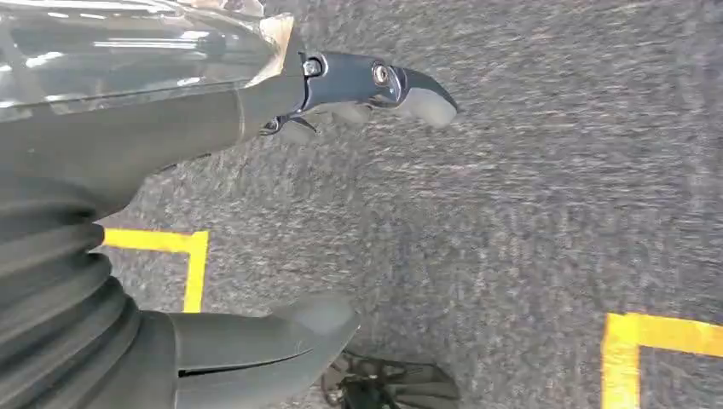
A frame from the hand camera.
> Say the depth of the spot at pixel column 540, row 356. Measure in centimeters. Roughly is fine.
46 cm.
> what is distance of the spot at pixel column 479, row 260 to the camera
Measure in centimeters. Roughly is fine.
50 cm.
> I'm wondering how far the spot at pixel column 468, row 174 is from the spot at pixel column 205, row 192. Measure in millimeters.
440 mm.
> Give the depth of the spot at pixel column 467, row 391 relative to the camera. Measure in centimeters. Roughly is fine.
48 cm.
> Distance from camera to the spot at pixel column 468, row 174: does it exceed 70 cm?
Nope.
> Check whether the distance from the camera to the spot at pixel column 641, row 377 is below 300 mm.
Nope.
